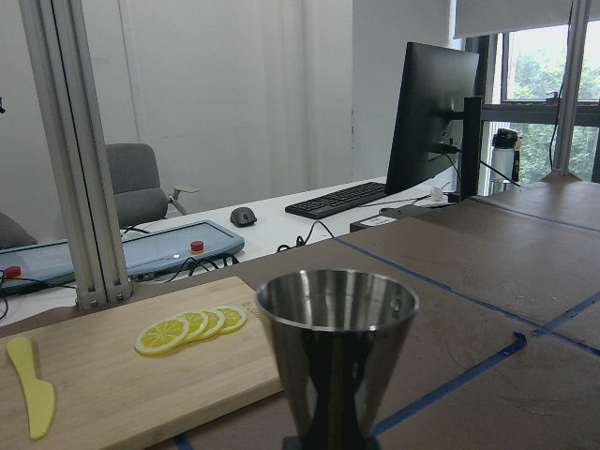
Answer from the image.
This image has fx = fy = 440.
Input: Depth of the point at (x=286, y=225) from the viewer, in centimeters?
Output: 122.9 centimeters
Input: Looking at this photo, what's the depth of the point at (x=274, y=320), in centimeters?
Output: 16.2 centimeters
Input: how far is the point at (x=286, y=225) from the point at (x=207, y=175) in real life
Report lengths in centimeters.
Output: 158.7 centimeters
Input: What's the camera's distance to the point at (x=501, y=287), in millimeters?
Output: 604 millimeters
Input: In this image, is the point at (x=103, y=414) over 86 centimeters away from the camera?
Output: nope
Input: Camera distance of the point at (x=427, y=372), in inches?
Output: 17.1 inches
